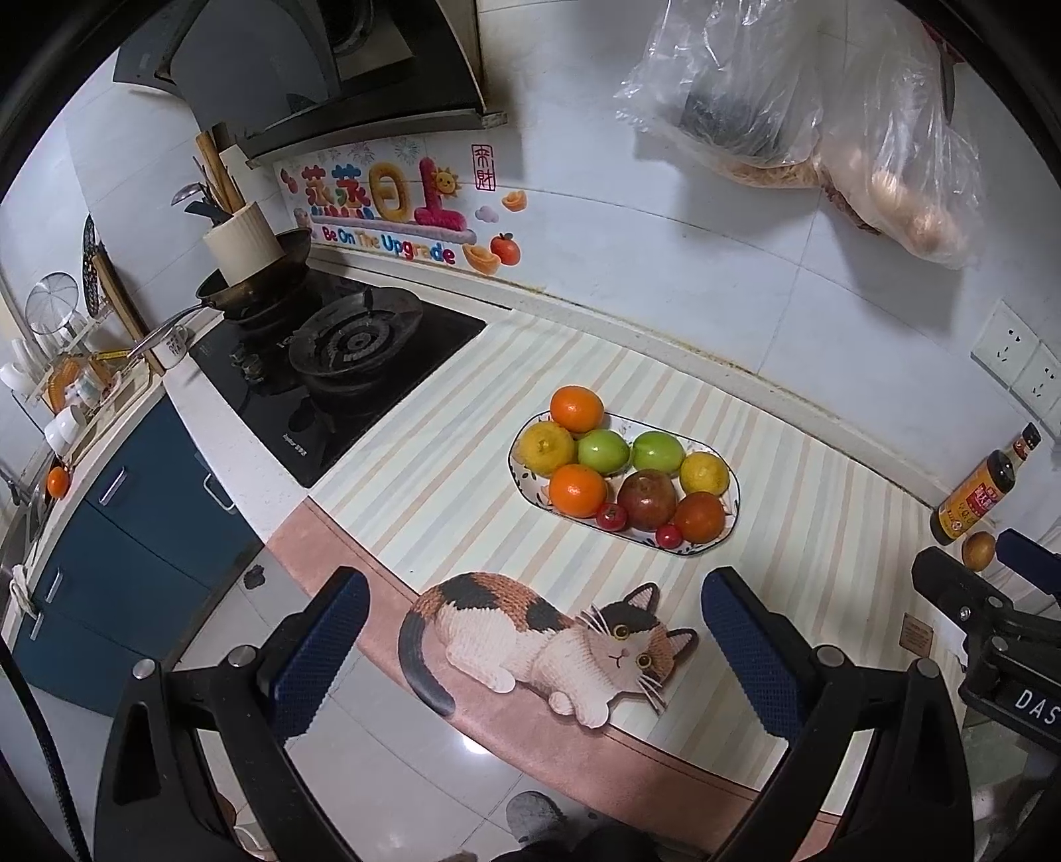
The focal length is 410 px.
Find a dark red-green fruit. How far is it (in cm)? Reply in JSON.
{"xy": [646, 495], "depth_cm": 40.2}
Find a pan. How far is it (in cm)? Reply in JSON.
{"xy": [282, 274], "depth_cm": 67.9}
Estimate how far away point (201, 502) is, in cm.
94.6
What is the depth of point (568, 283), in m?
0.614
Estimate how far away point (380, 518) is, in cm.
46.6
